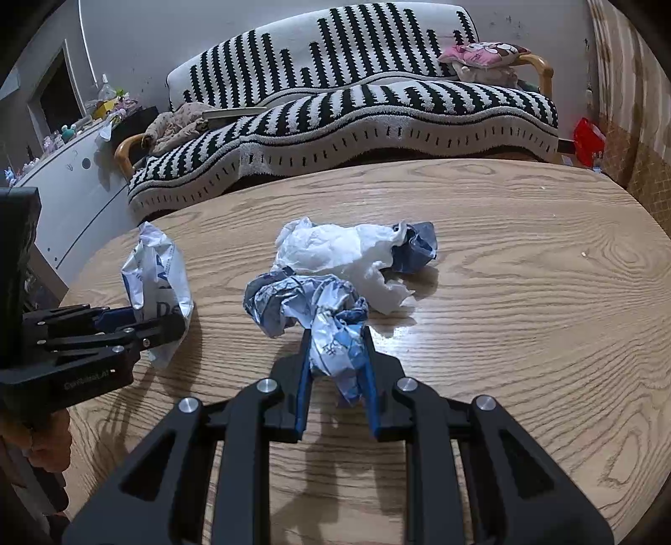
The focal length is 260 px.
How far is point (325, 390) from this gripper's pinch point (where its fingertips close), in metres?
0.037

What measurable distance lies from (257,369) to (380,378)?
108 mm

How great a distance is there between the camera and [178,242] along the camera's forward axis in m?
0.311

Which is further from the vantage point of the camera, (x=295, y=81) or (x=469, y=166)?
(x=295, y=81)

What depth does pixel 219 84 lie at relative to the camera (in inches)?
35.40

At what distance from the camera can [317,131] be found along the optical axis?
613mm

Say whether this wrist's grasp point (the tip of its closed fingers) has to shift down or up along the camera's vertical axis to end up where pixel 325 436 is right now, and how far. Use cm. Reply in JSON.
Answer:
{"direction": "down", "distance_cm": 5.4}

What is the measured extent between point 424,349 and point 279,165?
2.195 feet

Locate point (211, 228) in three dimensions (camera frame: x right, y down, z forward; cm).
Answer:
(-16.7, -6.1, 31.0)

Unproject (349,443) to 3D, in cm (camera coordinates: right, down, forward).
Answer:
(0.7, 9.2, 11.9)

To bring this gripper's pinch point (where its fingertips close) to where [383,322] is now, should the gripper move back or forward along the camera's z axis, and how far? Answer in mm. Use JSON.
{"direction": "forward", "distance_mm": 39}

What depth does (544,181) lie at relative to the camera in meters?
0.242

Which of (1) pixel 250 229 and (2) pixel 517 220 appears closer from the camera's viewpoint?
(2) pixel 517 220

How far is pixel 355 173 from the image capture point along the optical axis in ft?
1.059

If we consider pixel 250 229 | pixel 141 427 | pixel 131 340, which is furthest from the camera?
pixel 250 229

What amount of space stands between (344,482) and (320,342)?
0.084 metres

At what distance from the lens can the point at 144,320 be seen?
134 mm

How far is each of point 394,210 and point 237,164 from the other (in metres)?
0.603

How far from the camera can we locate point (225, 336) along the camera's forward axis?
0.186 meters

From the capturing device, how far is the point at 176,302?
6.01 inches

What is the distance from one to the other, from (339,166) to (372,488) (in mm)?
714

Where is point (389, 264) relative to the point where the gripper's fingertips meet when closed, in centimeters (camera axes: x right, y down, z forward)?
(3.1, -4.3, 2.5)

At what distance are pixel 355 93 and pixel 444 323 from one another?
0.767 meters

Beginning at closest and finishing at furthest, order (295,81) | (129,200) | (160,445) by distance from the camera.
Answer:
(160,445) < (129,200) < (295,81)

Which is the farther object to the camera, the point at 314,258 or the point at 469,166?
the point at 469,166

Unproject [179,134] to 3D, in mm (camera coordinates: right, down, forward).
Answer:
(-623, -555, 765)

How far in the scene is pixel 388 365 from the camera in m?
0.090
